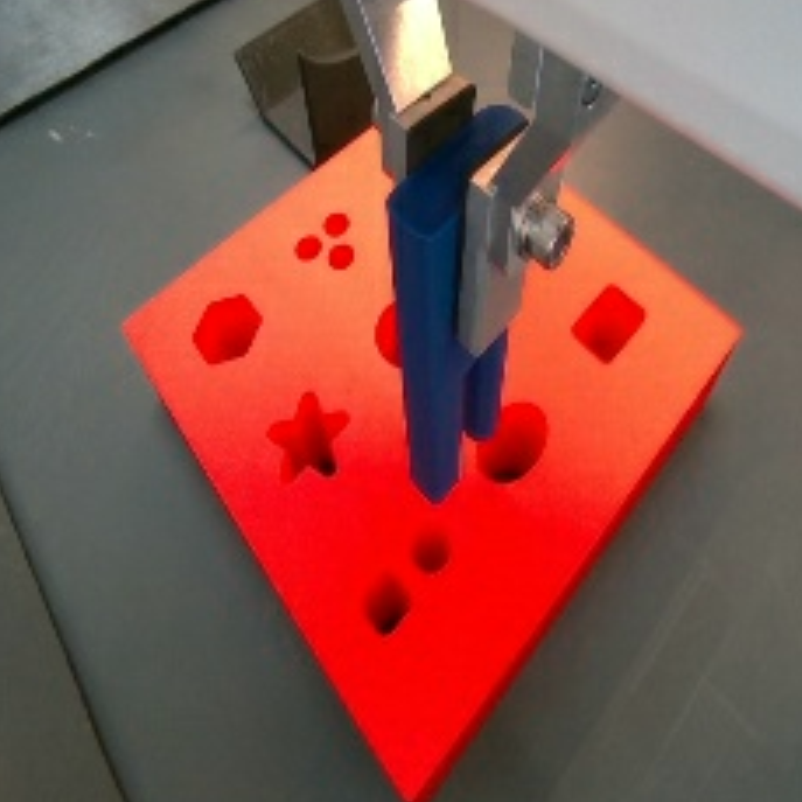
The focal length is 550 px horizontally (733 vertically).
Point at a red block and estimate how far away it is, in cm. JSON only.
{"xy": [274, 355], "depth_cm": 27.5}
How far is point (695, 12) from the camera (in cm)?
6.0
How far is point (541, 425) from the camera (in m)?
0.26
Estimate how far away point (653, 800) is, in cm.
23.0
